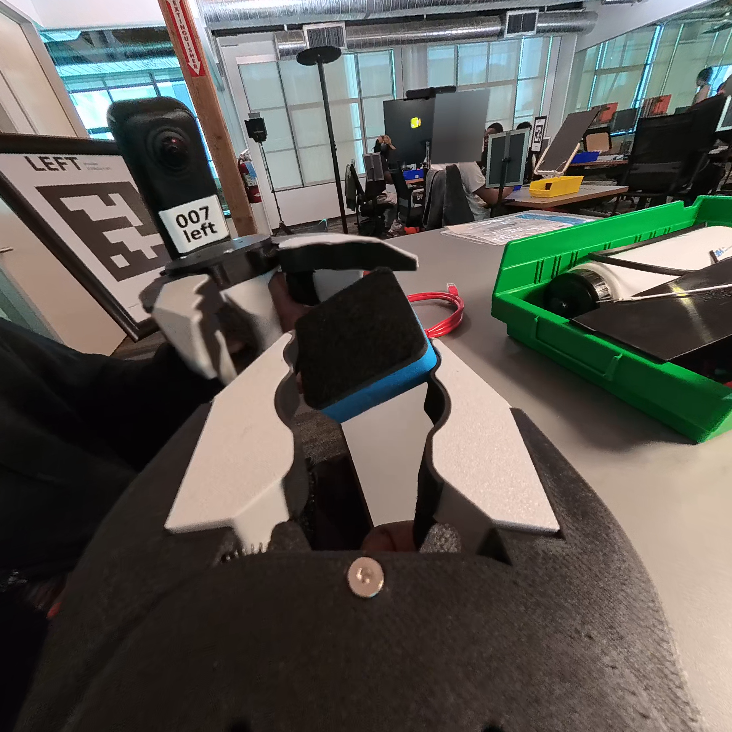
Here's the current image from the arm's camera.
1. From where this photo was taken, how far away is pixel (x=300, y=700)?
3.9cm
2. From where this photo was taken, how far away is pixel (x=82, y=260)?
45.5cm
3. From where this photo was taken, how far away is pixel (x=273, y=251)?
21.1cm
